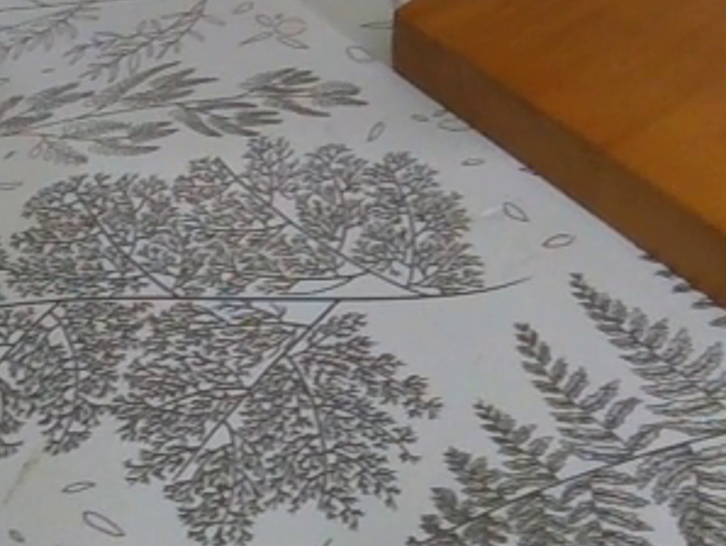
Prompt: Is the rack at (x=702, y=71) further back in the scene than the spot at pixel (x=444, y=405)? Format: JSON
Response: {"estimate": true}

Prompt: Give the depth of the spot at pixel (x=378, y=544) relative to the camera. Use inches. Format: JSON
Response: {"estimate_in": 6.6}

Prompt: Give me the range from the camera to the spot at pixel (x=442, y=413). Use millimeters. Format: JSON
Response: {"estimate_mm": 186}

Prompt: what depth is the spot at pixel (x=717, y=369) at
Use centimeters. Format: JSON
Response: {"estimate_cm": 19.1}

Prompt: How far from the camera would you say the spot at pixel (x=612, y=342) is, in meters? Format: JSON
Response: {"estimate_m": 0.196}

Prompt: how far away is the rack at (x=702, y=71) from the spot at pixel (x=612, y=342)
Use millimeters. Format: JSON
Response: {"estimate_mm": 69}

